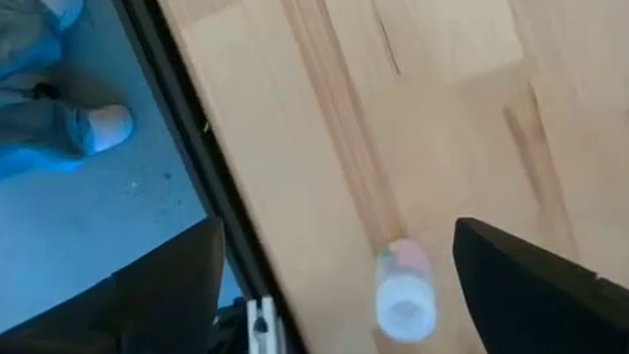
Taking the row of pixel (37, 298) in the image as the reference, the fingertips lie above it.
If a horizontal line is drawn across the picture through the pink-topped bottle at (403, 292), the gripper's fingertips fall above it.
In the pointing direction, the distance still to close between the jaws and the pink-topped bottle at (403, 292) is 0.106 meters.
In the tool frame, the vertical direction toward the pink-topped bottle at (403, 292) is down.
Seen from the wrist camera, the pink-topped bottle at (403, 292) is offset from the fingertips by 0.044 meters to the right.
